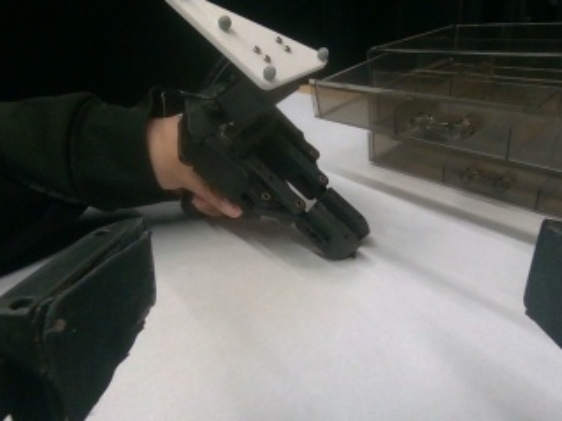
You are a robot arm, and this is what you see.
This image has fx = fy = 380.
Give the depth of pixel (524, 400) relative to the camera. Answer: roughly 6.1 inches
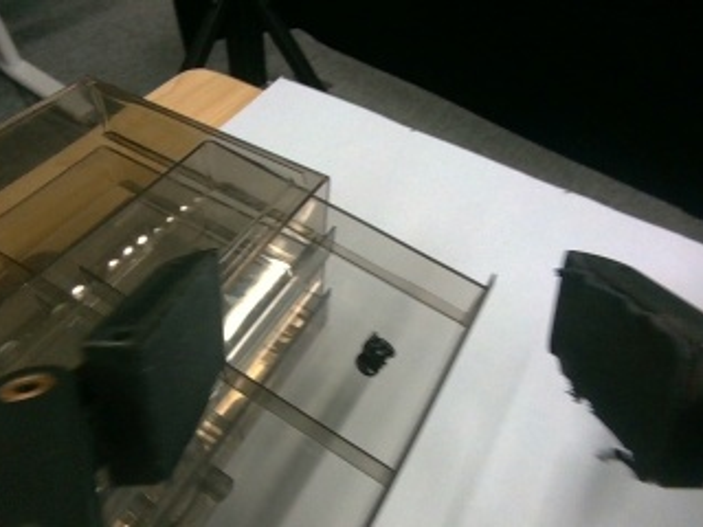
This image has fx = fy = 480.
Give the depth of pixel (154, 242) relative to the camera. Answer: roughly 7.2 inches
